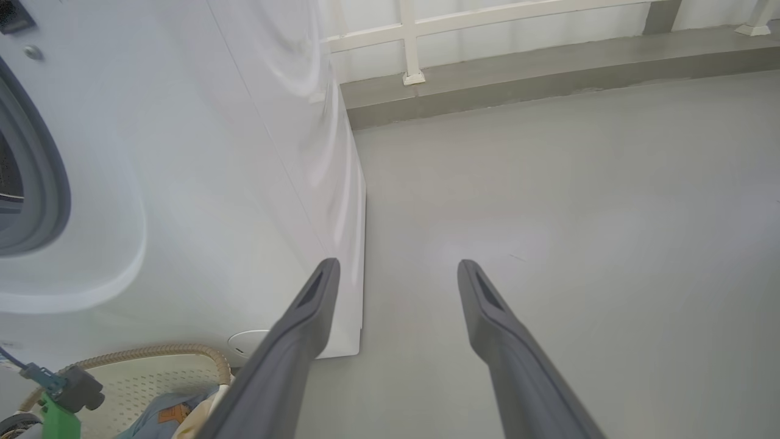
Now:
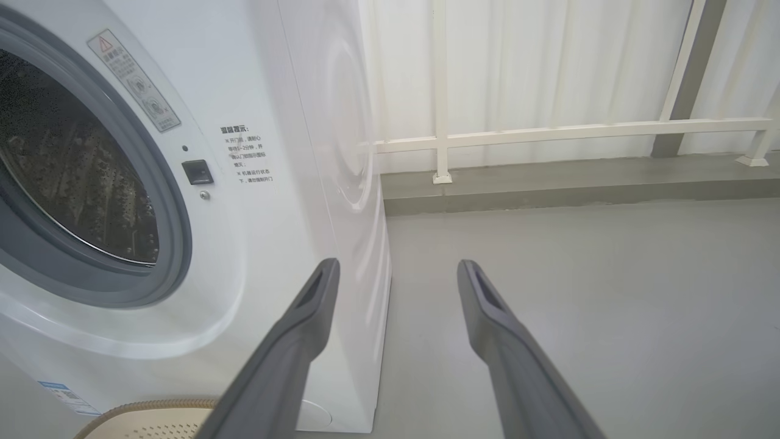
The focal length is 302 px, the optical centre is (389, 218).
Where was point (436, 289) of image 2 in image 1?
[417, 200]
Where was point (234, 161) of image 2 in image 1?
out of view
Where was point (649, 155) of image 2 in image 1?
[641, 33]
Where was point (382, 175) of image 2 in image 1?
[343, 84]
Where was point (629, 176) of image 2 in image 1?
[621, 56]
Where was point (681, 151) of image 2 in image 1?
[675, 27]
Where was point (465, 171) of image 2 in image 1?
[439, 69]
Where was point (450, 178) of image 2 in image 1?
[422, 76]
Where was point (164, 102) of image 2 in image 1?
out of view
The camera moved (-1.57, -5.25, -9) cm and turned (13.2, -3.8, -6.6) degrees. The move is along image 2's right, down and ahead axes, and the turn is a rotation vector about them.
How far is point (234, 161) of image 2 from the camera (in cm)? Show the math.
In image 1: out of view, so can't triangulate
Depth ≈ 23.2 cm
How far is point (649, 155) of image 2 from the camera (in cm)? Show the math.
In image 1: (641, 33)
Lens distortion: too large to triangulate
Depth ≈ 107.8 cm
